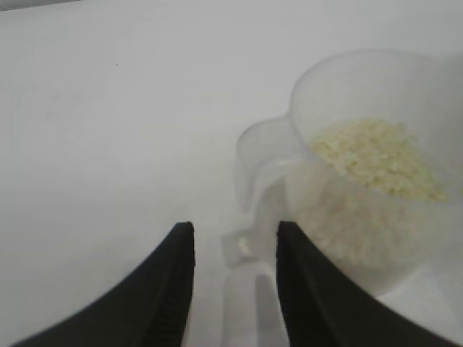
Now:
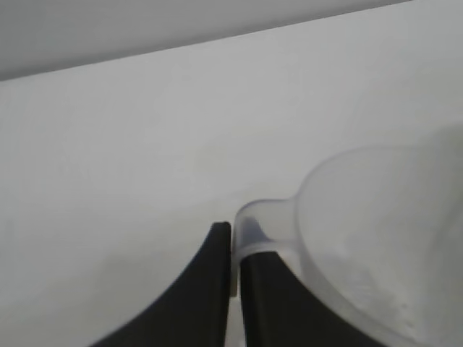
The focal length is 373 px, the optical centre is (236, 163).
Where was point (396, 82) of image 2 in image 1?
[424, 20]
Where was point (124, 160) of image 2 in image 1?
[170, 66]
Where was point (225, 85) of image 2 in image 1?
[263, 17]
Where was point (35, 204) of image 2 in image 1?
[98, 90]
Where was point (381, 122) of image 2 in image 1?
[404, 50]
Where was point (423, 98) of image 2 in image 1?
[449, 33]
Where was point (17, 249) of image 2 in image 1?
[83, 117]
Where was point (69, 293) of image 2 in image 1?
[122, 148]
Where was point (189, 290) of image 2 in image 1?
on the gripper
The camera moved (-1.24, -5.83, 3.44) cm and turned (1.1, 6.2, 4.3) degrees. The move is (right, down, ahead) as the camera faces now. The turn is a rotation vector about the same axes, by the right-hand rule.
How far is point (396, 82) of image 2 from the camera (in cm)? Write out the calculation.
Match in image 1: (424, 20)
Lens distortion: small
With the camera's turn undone = (424, 20) rotated by (-1.1, -6.2, -4.3) degrees = (365, 23)
Disparity in y = 23 - 82 = -59 px
Pixels from centre = 23 - 163 = -140 px
Depth = (focal length × move down - pixels from centre × move ahead) / disparity = (373 × (-5.83) - (-140) × 3.44) / (-59) = (-2174.59 - (-481.6)) / (-59) = -1692.99 / (-59) = 28.7 cm
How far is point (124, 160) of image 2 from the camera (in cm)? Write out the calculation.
Match in image 1: (170, 66)
Lens distortion: small
With the camera's turn undone = (170, 66) rotated by (-1.1, -6.2, -4.3) degrees = (121, 78)
Disparity in y = 78 - 160 = -82 px
Pixels from centre = 78 - 163 = -85 px
Depth = (focal length × move down - pixels from centre × move ahead) / disparity = (373 × (-5.83) - (-85) × 3.44) / (-82) = (-2174.59 - (-292.4)) / (-82) = -1882.19 / (-82) = 23.0 cm
